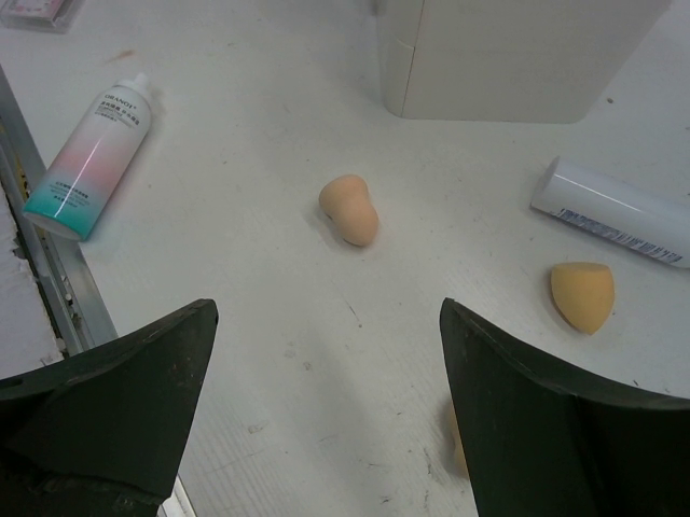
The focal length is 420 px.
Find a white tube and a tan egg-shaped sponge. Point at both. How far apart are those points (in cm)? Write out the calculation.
White tube: pixel (648, 223), depth ≈ 30.9 cm
Tan egg-shaped sponge: pixel (583, 290), depth ≈ 29.1 cm
Gap in the image plane ≈ 7.6 cm
Depth gap = 30.9 − 29.1 = 1.8 cm
Distance = √(gap in the image plane² + depth gap²) = √(7.6² + 1.8²) = 7.8 cm
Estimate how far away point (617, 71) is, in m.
0.334
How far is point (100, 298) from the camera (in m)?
0.318
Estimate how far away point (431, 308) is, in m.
0.318
